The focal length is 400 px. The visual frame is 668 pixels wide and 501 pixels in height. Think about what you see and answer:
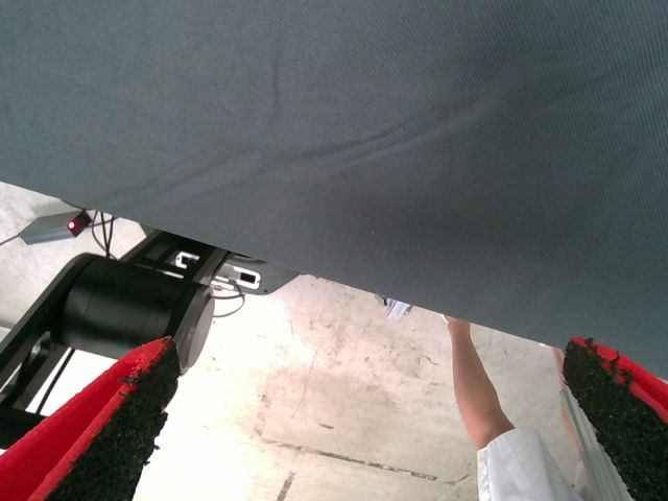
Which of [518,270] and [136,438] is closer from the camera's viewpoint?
[136,438]

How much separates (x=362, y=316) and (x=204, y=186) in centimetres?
129.5

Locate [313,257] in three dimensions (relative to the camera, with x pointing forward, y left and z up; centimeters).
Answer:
(21.7, 1.3, 0.0)

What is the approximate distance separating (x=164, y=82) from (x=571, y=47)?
0.16 meters

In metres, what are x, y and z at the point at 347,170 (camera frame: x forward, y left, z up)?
(0.182, -0.005, 0.039)

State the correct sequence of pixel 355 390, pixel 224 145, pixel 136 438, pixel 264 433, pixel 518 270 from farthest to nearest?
pixel 264 433 → pixel 355 390 → pixel 518 270 → pixel 224 145 → pixel 136 438

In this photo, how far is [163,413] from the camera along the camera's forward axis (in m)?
0.09

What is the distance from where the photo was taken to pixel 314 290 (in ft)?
4.61

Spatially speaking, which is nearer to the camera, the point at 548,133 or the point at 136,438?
the point at 136,438

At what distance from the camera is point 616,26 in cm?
13.5

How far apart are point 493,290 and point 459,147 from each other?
8.6 cm

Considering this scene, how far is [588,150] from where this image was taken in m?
0.16

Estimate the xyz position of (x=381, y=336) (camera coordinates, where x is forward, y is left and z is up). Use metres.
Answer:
(1.516, -0.167, -0.295)

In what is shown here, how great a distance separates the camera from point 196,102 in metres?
0.17

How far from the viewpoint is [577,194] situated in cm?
17.6

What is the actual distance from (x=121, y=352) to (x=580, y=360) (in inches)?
19.93

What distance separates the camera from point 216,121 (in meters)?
0.17

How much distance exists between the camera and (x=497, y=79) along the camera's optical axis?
0.15 meters

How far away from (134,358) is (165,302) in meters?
0.43

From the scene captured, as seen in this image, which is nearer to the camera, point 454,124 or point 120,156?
point 454,124

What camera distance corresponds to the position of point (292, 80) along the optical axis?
0.16 m

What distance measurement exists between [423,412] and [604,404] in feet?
6.16

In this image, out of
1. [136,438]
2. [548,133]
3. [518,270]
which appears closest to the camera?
[136,438]
